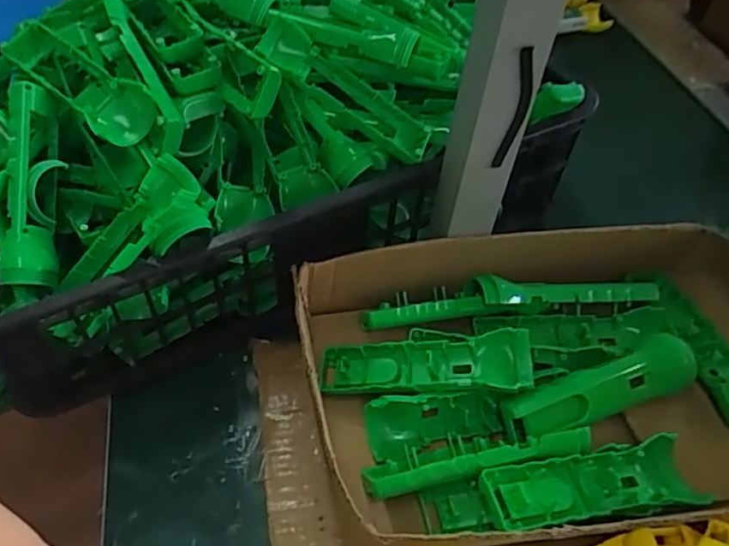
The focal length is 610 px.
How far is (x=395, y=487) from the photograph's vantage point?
0.436 metres

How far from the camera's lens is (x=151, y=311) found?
0.484m

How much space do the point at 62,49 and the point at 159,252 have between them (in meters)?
0.216

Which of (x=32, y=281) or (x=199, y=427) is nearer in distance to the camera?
(x=32, y=281)

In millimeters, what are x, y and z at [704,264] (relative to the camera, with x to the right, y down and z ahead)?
(312, -8, 619)

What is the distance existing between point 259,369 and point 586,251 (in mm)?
316

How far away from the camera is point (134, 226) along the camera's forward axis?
45.2cm

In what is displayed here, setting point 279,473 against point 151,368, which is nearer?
point 279,473

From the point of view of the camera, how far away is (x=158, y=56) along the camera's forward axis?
1.647ft

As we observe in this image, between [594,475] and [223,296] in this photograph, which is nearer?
[594,475]

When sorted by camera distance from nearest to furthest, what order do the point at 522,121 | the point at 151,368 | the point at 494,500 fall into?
1. the point at 494,500
2. the point at 522,121
3. the point at 151,368

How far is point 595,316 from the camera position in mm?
582

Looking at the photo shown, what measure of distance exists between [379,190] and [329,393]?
6.93 inches

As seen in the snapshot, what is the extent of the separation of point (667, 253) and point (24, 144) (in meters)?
0.581

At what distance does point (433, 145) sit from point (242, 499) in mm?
353

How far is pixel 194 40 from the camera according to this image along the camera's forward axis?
499mm

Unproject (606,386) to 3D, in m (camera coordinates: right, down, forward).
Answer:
(0.191, 0.091, 0.521)

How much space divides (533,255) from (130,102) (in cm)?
37.5

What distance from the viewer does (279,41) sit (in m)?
0.507

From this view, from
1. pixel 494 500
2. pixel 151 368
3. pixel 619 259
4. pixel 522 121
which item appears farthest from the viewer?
pixel 619 259

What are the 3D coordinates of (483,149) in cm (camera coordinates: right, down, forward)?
(8.9, -9.5, 48.8)

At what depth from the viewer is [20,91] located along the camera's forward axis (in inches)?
17.92

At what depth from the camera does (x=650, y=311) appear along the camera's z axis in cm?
59.5
